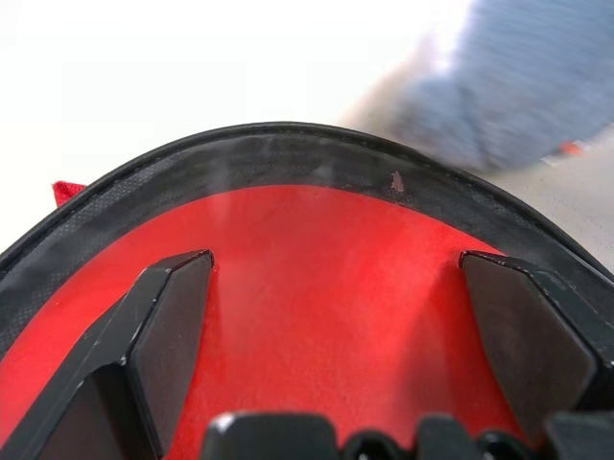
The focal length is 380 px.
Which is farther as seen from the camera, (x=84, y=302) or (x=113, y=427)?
(x=84, y=302)

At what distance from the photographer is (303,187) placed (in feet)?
0.406

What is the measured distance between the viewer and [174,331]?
0.075 m

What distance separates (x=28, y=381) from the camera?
95 mm

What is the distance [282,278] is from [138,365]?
51 millimetres

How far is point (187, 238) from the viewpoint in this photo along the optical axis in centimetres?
11.4

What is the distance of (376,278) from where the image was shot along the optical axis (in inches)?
4.17

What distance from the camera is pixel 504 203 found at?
4.41 inches

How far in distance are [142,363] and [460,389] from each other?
2.80 inches

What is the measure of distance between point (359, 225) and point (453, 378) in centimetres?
4.8

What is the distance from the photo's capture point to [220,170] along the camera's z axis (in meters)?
0.125

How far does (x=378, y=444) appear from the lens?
0.058 metres

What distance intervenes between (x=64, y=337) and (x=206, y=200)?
5.4 centimetres

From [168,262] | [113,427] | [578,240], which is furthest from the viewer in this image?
[578,240]

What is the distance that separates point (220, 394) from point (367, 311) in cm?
4.2

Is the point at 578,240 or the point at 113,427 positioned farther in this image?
the point at 578,240

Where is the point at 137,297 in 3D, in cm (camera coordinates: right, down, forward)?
(-3.1, 1.2, 7.1)

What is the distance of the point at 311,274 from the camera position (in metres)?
0.107

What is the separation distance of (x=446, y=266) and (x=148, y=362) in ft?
0.263

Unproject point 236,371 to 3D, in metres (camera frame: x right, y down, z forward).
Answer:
(-0.017, 0.034, 0.093)

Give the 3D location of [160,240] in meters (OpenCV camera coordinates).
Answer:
(-0.043, 0.002, 0.114)

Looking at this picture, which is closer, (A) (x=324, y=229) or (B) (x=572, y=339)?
(B) (x=572, y=339)

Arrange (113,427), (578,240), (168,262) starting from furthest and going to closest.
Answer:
(578,240)
(168,262)
(113,427)
